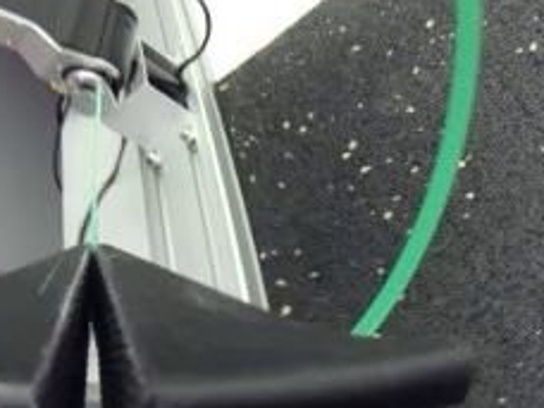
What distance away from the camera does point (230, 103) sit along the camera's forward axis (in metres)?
0.476

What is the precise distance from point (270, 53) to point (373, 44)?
103mm

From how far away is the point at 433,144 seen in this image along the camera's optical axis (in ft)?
1.142

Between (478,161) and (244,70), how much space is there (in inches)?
9.43

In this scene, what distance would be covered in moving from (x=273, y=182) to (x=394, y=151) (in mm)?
100

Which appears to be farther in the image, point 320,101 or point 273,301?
point 320,101

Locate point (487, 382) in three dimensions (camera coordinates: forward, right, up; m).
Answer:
(0.275, 0.125, -0.100)

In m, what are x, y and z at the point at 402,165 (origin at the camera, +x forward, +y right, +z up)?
(0.357, 0.088, 0.022)

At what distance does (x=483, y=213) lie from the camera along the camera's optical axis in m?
0.313

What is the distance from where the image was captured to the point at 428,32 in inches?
14.72

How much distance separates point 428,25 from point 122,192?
0.334 meters

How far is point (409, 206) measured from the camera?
34.4 centimetres

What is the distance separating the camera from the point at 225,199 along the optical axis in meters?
0.410

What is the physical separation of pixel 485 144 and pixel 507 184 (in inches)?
1.23

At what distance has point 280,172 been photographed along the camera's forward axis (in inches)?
16.39

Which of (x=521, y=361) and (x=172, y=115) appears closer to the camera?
(x=521, y=361)

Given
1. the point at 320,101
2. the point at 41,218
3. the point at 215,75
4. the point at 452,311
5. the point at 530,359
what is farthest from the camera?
the point at 41,218

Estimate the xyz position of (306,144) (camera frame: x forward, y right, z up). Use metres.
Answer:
(0.411, 0.027, 0.044)

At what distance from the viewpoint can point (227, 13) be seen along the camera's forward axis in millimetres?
543

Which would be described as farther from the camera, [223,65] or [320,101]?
[223,65]

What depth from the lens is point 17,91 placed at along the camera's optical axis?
162.9 cm

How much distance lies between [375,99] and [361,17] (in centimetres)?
7.9

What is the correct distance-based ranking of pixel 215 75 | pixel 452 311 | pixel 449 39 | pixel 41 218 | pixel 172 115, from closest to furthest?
1. pixel 452 311
2. pixel 449 39
3. pixel 172 115
4. pixel 215 75
5. pixel 41 218
